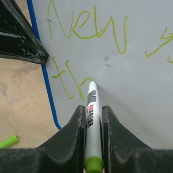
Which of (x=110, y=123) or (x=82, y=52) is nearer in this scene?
(x=110, y=123)

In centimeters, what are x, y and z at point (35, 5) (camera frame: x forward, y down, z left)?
(20.6, -7.6, 4.8)

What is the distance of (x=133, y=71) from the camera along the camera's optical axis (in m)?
0.21

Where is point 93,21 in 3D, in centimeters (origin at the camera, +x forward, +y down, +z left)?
(19.5, -5.9, -0.7)

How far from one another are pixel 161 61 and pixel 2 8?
0.491 feet

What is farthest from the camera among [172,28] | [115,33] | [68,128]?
[115,33]

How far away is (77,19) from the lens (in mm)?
199

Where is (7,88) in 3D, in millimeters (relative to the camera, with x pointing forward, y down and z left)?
(407, 3, 147)

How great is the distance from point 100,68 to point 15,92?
0.752ft

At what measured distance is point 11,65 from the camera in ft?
1.46

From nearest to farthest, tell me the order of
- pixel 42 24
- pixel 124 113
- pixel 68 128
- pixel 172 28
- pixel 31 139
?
pixel 68 128
pixel 172 28
pixel 42 24
pixel 124 113
pixel 31 139

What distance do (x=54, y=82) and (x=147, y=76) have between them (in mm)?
108

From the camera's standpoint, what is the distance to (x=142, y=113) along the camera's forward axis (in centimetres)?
22.8

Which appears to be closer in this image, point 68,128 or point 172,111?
point 68,128

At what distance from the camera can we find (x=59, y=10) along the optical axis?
0.659ft

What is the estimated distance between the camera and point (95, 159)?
98 mm

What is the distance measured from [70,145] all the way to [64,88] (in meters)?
0.17

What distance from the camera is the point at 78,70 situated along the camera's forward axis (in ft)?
0.76

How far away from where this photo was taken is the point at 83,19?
0.20m

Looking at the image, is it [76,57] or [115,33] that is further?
[76,57]

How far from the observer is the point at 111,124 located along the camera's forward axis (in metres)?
0.11

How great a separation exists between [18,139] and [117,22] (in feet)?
0.77

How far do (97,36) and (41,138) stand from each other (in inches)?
7.52
